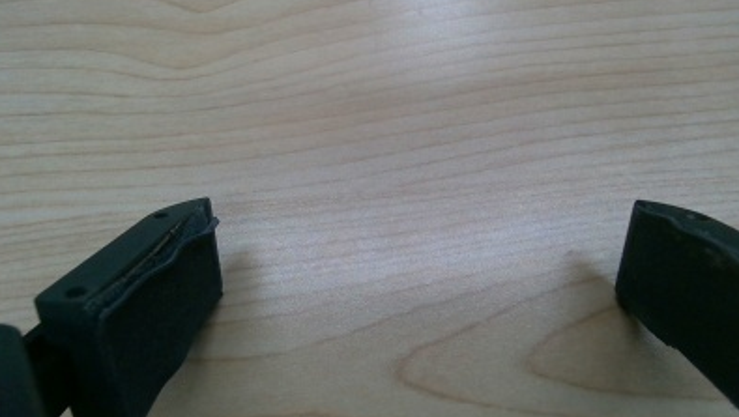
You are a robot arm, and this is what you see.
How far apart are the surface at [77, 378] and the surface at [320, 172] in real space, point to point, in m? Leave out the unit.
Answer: 0.067
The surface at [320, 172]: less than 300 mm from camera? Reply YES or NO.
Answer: YES.
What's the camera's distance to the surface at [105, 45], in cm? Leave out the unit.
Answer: 12.8
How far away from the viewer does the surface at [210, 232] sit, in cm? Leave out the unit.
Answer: 8.0
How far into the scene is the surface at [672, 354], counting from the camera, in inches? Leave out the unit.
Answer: 3.4
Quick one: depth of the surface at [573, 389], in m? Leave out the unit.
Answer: 0.085
